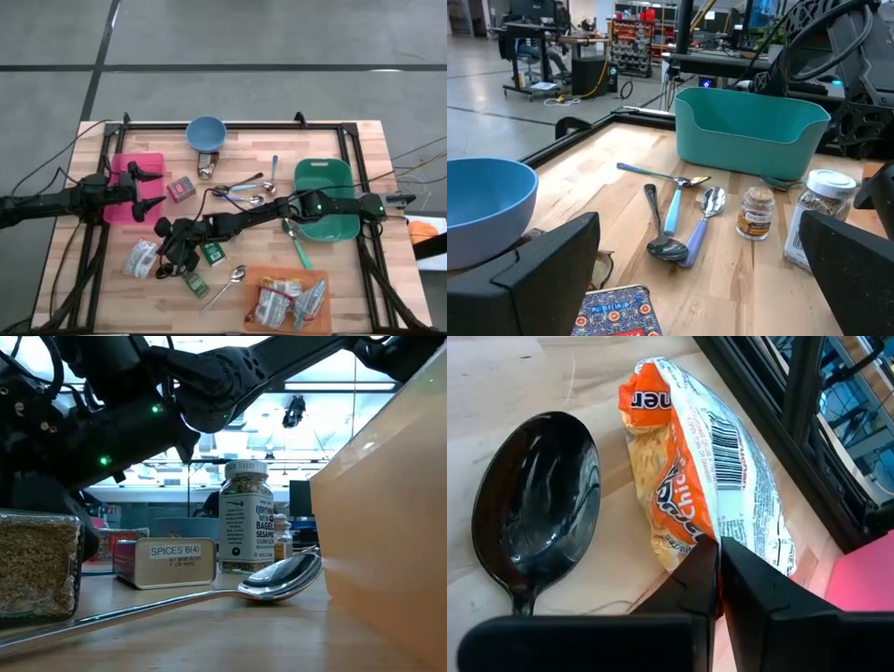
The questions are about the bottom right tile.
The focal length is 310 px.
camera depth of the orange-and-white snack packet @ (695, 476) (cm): 10.8
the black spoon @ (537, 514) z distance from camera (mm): 98
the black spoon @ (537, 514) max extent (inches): 2.5
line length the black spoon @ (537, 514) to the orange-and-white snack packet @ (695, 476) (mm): 54
